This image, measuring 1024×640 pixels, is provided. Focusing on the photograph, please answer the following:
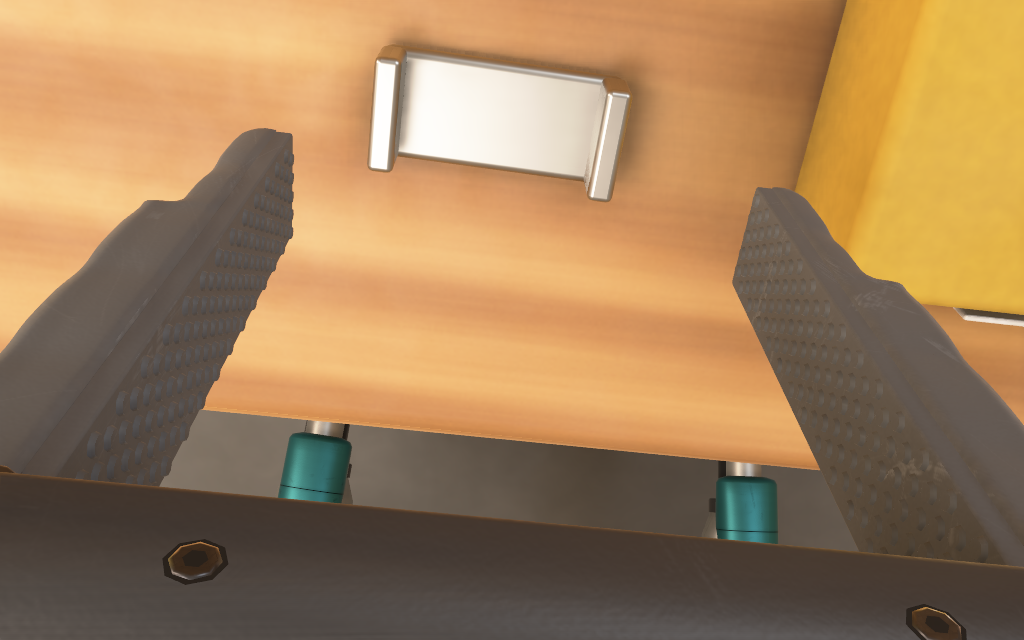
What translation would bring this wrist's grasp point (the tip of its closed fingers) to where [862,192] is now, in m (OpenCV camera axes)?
(0.093, -0.010, 0.045)

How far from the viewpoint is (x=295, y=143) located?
0.302 meters

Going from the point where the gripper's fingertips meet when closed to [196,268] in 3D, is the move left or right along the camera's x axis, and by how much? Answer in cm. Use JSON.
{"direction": "left", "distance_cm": 4.9}

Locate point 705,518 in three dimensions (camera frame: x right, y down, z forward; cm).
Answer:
(26.7, 27.4, 129.1)

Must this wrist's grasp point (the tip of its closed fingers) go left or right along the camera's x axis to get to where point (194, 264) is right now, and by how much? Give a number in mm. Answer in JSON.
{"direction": "left", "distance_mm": 49}

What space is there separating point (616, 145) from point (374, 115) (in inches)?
2.85

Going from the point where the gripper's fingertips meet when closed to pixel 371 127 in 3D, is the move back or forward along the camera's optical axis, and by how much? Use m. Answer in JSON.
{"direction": "forward", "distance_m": 0.071}

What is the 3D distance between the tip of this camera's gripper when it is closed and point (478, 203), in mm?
107

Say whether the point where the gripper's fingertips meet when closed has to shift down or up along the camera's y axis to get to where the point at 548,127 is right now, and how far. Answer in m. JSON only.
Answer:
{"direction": "up", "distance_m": 0.036}

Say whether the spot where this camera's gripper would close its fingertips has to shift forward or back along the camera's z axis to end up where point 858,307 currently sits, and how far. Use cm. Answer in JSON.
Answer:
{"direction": "back", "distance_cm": 5.4}

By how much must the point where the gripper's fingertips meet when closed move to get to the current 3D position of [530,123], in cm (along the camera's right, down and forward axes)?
(0.4, -3.7, 8.6)

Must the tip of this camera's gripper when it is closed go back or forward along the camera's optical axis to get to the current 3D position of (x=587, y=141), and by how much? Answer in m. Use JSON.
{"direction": "forward", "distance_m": 0.089}

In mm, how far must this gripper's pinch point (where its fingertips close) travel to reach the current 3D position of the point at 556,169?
97

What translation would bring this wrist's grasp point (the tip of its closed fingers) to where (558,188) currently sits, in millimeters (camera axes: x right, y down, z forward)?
(13, -19, 103)

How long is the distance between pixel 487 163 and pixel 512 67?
0.031m

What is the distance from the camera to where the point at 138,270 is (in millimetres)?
134

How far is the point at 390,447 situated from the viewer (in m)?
1.235

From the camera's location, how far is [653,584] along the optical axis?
0.247ft

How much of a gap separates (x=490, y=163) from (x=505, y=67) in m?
0.031

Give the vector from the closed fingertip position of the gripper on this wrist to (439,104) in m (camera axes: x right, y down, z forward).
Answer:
(-0.025, -0.043, 0.084)
